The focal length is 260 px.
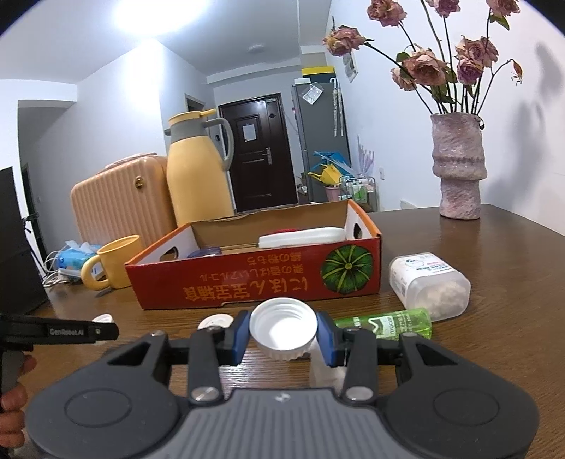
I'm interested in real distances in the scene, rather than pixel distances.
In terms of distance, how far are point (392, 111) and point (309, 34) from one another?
7.766 ft

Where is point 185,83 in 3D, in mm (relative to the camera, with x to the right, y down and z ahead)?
(-1415, -2485, 3005)

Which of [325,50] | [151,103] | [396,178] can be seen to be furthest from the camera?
[325,50]

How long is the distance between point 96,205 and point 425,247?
0.744 meters

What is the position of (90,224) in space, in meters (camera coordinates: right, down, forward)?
(-0.516, -0.083, 0.560)

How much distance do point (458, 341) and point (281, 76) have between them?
198.22 inches

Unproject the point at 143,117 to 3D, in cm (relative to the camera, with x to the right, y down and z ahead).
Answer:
(-158.9, -156.1, 237.4)

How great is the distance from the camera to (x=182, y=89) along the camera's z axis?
2.899 meters

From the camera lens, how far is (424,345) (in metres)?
0.078

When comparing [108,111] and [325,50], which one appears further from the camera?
[325,50]

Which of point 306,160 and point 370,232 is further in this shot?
point 306,160

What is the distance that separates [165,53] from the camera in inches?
91.92

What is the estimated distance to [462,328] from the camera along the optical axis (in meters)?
0.206

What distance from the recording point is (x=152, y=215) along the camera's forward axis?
1.814 ft

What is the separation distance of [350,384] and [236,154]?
5004 mm

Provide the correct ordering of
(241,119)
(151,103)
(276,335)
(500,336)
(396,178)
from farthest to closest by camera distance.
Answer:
(241,119) → (151,103) → (396,178) → (500,336) → (276,335)

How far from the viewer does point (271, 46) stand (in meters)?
3.067

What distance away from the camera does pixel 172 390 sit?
19.5cm

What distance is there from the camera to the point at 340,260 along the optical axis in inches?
11.03

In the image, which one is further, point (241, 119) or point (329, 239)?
point (241, 119)

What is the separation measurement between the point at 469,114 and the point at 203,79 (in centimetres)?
467.1

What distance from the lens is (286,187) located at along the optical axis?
15.601 feet

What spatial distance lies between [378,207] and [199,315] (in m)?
1.990
